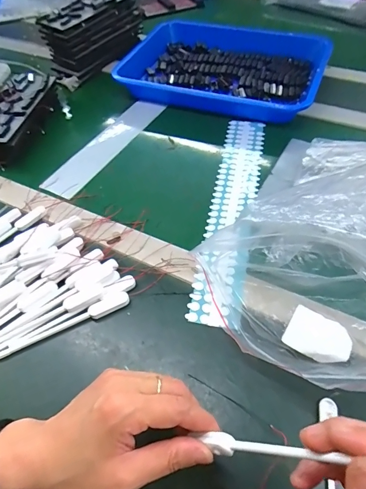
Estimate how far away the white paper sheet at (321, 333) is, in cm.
33.7
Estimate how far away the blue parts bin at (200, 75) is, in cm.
67.5
